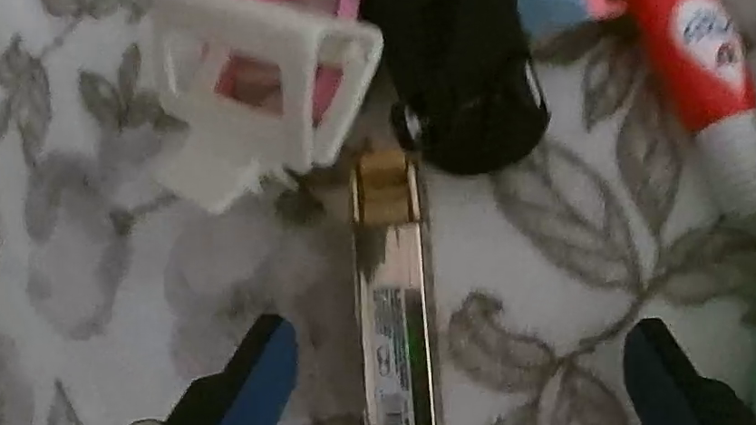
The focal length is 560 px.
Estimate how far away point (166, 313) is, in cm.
13.7
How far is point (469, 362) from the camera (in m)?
0.128
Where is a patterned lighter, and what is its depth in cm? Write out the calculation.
Pixel: (392, 285)
Edge pixels: (361, 336), (433, 330)
Span in pixels = sqrt((433 - 361)^2 + (336 - 330)^2) = 72 px
True span ≈ 1.5 cm
Distance from the camera = focal length * true span / span in pixels = 560 * 1.5 / 72 = 11.7 cm
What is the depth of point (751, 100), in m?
0.123
